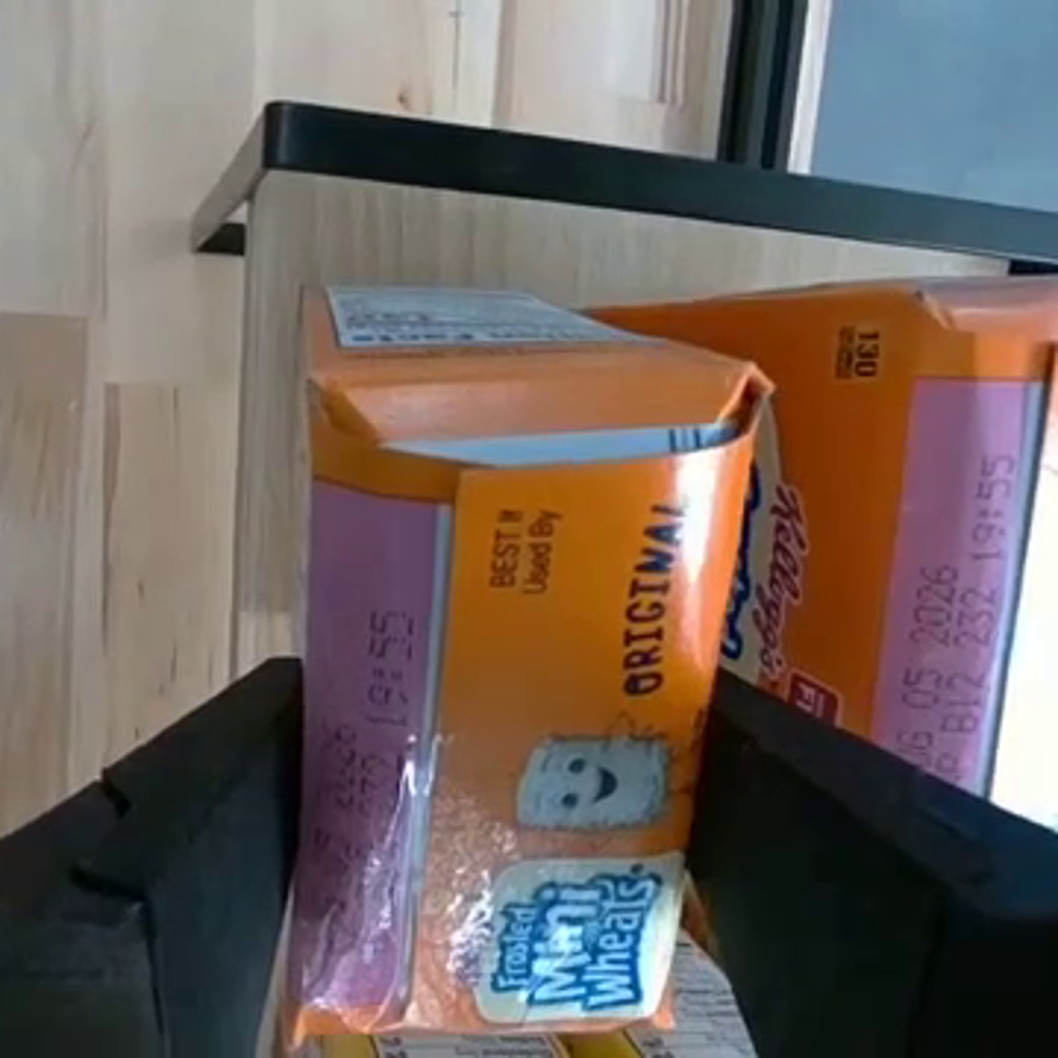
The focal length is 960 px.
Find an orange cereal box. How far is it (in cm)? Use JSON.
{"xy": [533, 436], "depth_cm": 7.7}
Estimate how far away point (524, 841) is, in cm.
8.8
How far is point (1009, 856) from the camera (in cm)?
6.1
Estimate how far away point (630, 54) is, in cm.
36.0
